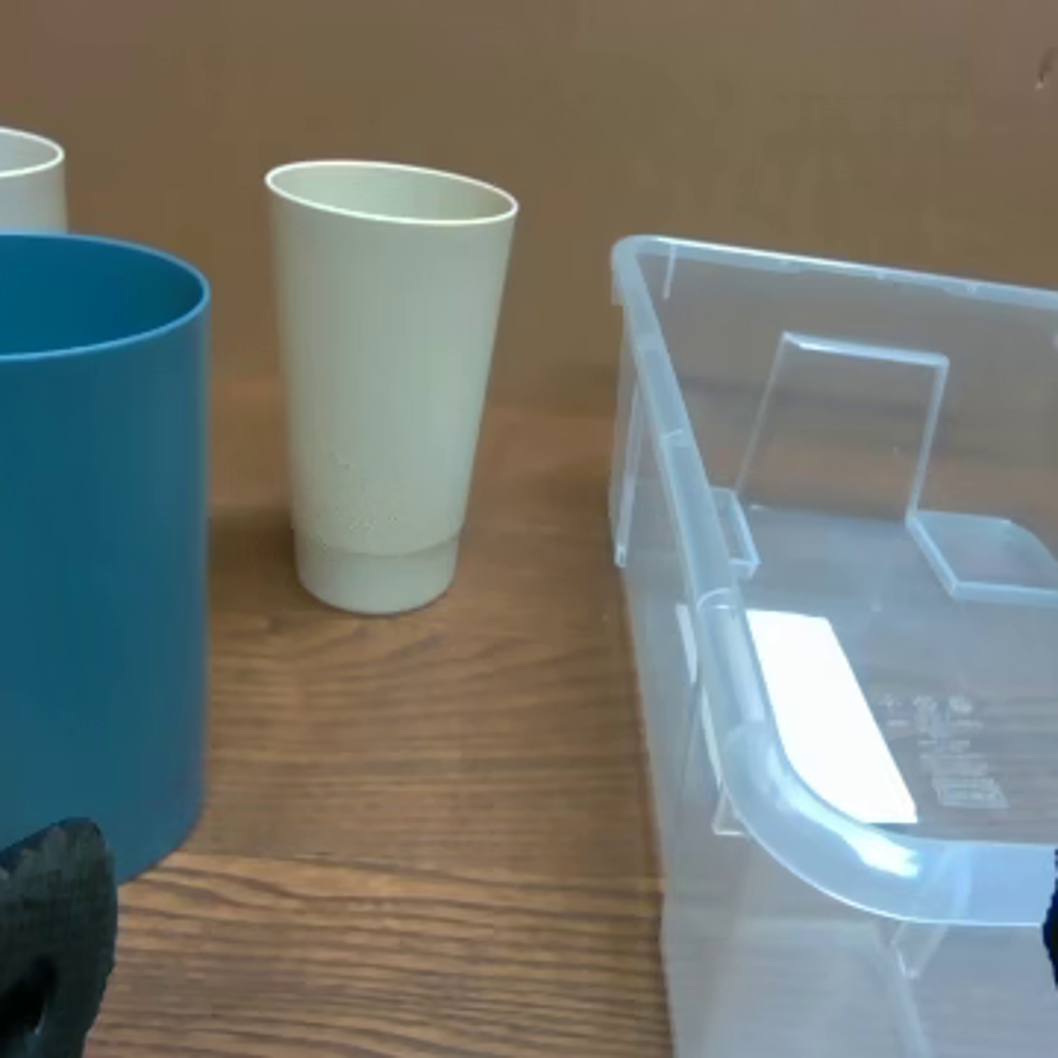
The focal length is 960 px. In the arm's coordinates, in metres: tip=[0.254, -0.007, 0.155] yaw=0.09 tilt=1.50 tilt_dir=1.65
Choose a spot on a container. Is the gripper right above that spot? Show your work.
Container: at (1021, 621)
Going straight down, the gripper lands: below the image
Gap right in the image ≈ 0.234 m
Gap up in the image ≈ 0.312 m
Image right, in the arm's axes = (cos(yaw), sin(yaw)) = (cos(0.09), sin(0.09)) = (0.996, 0.090)
Image up, in the arm's axes = (-sin(yaw), cos(yaw)) = (-0.090, 0.996)
Move = gap right × image right + gap up × image up = 0.234 × (0.996, 0.090) + 0.312 × (-0.090, 0.996) = (0.205, 0.332) m
Goal = tip + move = (0.254, -0.007) + (0.205, 0.332) = (0.459, 0.325) m
Length of the move = √(0.205² + 0.332²) = 0.390 m
Lined up (within 0.02 m)? 0.390 ≥ 0.02, so no
